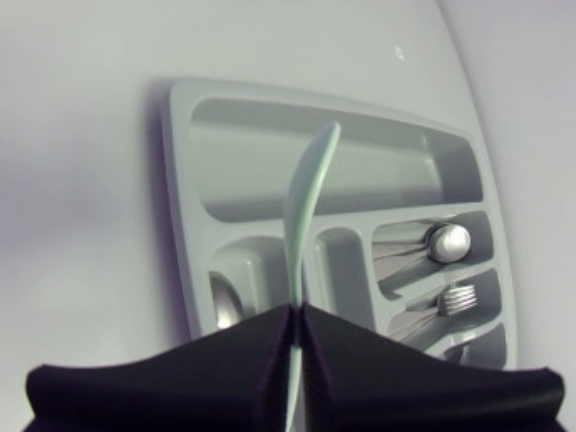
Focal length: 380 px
range to pixel (161, 280) (millimetres): 201
pixel (347, 0) z distance from camera (millimetres): 400
spatial distance pixel (498, 208) to pixel (17, 158) (millimetres): 665
distance pixel (436, 102) to pixel (347, 0) (millimetres): 196
lens-to-pixel (498, 208) distance (millimetres): 592
pixel (350, 228) z-depth (millimetres): 242
